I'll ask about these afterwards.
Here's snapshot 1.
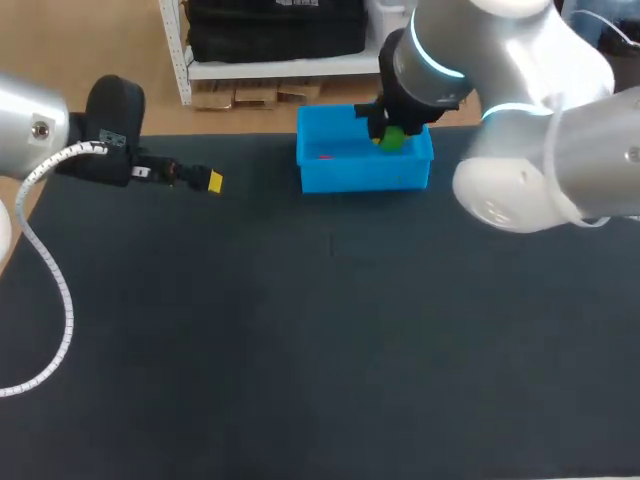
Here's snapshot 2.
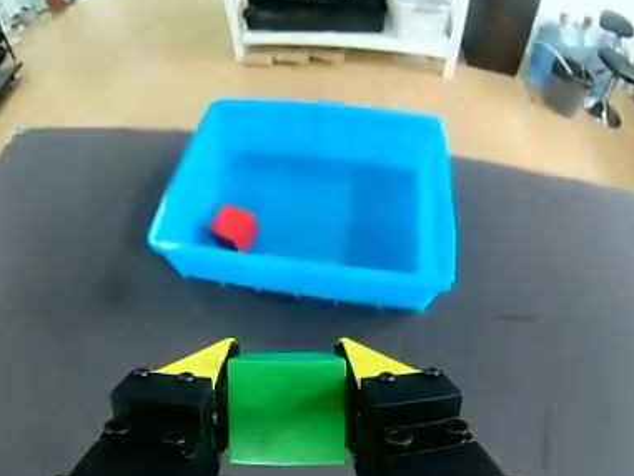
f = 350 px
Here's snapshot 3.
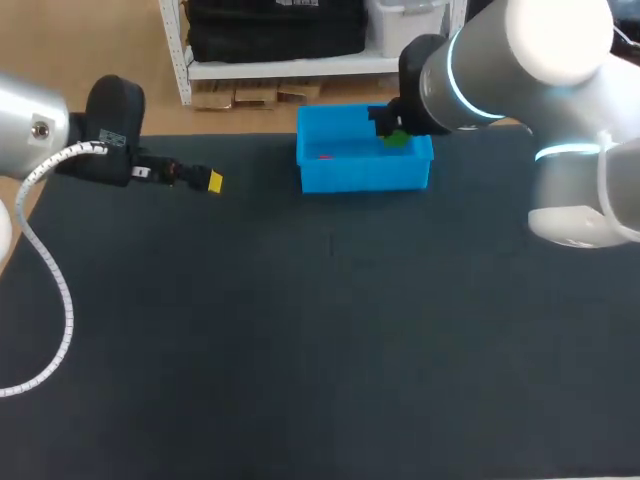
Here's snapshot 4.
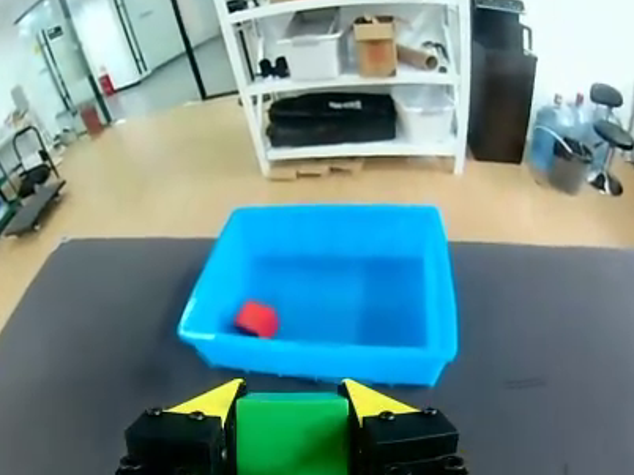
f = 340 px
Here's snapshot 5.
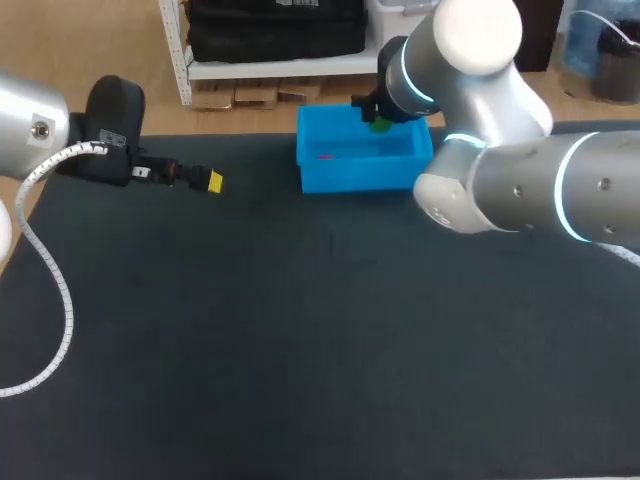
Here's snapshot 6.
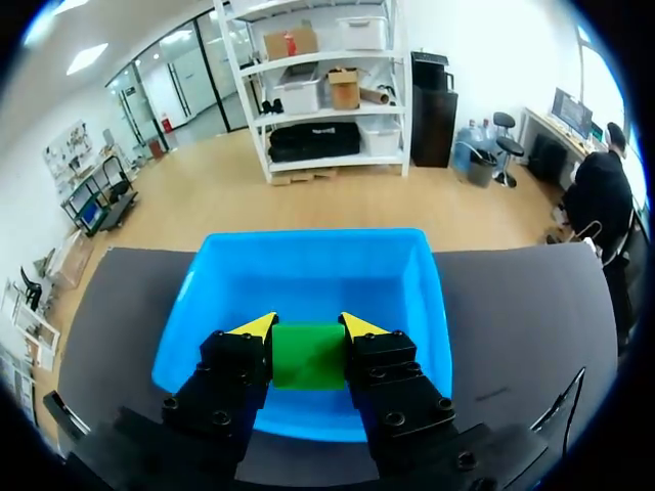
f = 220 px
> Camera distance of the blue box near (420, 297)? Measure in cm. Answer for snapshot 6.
16.3 cm
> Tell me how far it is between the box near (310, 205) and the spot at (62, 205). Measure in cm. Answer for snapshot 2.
30.5 cm
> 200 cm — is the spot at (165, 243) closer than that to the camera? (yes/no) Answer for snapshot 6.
Yes
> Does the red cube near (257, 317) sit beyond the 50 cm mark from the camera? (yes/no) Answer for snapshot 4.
No
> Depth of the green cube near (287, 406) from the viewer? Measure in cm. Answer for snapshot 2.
9.3 cm
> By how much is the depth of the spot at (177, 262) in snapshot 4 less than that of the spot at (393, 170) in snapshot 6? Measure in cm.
119.3 cm
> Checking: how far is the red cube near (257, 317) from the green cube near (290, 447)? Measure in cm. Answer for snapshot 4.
23.3 cm
